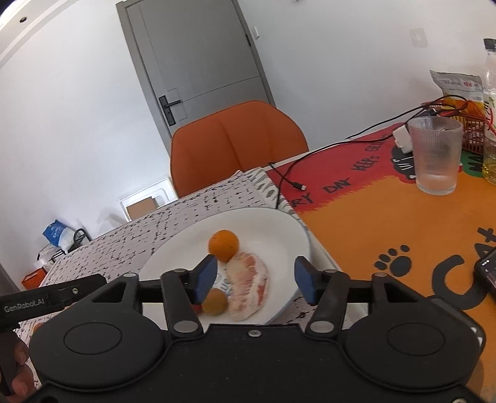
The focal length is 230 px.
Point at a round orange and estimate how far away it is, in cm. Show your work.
Pixel: (224, 242)
Endpoints: (212, 235), (235, 254)
Apparent span = √((235 − 212)² + (254 − 235)²) = 30 px
Physical span ≈ 3.5 cm
Distance = focal length × physical span / apparent span = 230 × 3.5 / 30 = 26.8 cm
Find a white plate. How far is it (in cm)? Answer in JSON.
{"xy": [269, 232], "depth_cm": 27.1}
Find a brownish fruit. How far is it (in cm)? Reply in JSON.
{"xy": [214, 304], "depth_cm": 20.4}
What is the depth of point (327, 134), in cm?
113.8
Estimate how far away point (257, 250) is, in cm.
27.1
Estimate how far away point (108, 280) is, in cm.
31.6
